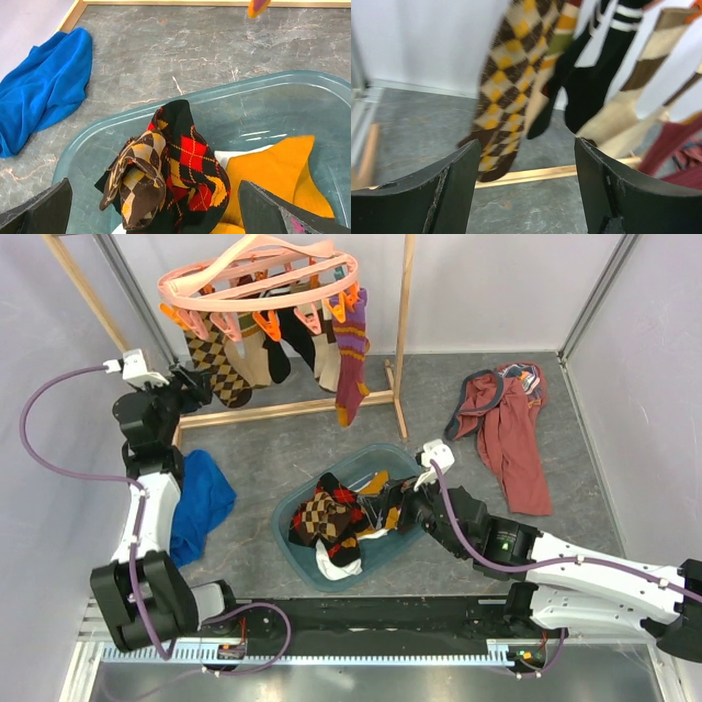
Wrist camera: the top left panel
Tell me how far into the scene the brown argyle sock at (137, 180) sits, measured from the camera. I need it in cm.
~33.2 centimetres

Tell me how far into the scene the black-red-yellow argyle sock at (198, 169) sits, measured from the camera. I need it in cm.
~31.6 centimetres

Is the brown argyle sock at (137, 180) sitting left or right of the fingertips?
left

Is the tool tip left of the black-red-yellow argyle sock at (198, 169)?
yep

